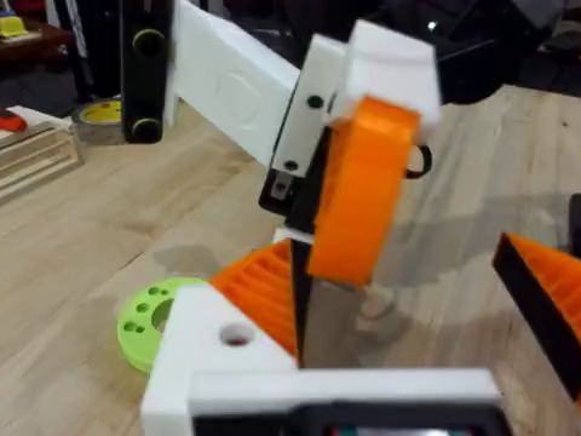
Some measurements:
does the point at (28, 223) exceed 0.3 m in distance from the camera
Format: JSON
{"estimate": true}
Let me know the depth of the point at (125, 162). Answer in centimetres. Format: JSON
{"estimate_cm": 57.1}
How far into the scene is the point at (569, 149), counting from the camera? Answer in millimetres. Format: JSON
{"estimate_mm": 641}
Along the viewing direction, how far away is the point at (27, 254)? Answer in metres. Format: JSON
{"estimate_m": 0.426}
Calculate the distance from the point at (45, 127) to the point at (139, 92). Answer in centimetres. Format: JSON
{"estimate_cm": 31.6}
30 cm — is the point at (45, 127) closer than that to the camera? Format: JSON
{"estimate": false}
